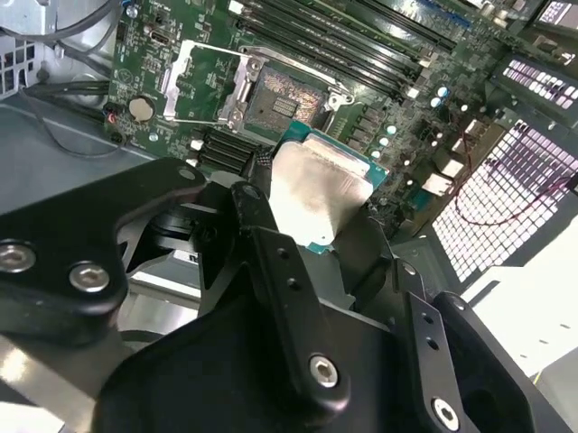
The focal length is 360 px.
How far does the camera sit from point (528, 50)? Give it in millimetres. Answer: 217 mm.
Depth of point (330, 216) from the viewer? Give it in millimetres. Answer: 153 mm.
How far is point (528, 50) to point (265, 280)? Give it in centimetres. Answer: 23.7 cm.
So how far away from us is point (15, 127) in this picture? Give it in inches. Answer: 11.4 in.
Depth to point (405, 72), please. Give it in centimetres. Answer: 28.5 cm.
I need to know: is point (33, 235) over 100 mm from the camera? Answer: No.
